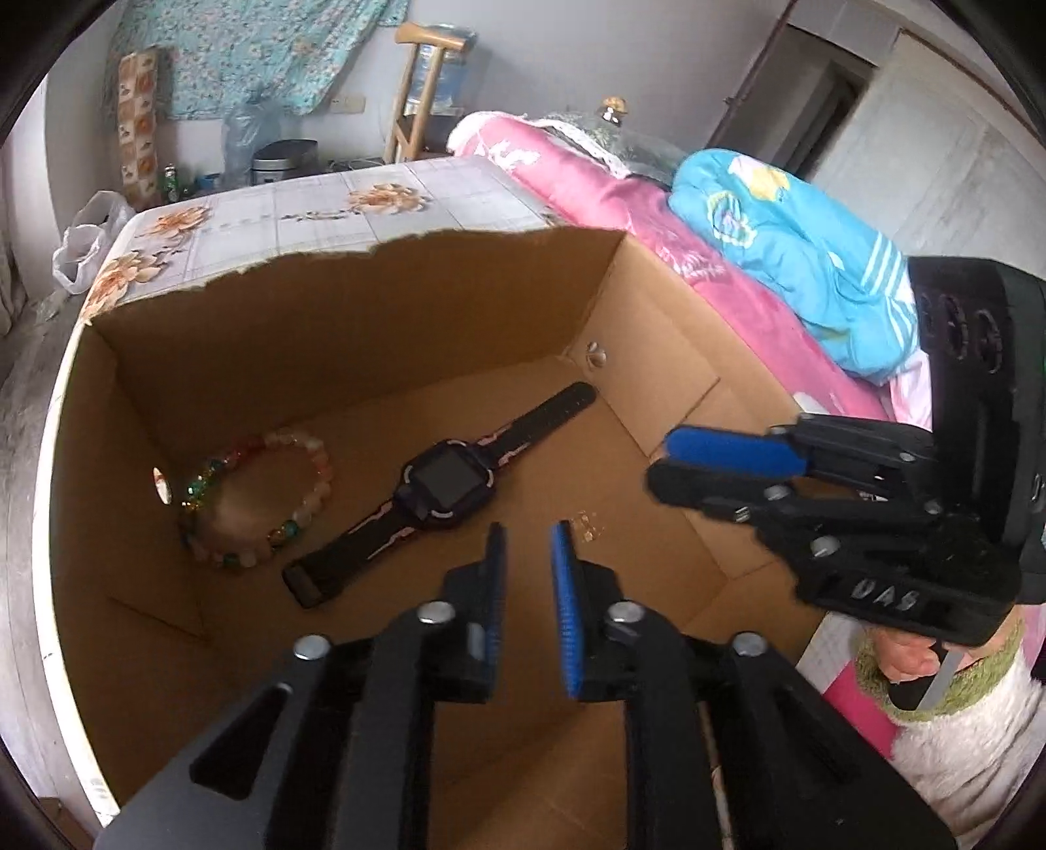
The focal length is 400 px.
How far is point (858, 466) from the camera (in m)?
0.122
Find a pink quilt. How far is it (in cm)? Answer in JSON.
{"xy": [589, 190], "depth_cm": 48.1}
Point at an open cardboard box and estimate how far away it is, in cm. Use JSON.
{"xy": [327, 314], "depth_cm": 16.4}
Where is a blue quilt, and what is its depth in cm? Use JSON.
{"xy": [785, 242], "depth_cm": 49.2}
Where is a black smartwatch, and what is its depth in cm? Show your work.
Position in the image: (445, 484)
Edge pixels: (419, 454), (462, 522)
Size in the image = √((462 - 419)² + (522 - 454)²) = 80 px
True size ≈ 4.3 cm
Depth = focal length × true size / size in the image = 400 × 4.3 / 80 = 21.5 cm
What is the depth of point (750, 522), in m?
0.111
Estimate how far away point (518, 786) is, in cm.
11.4
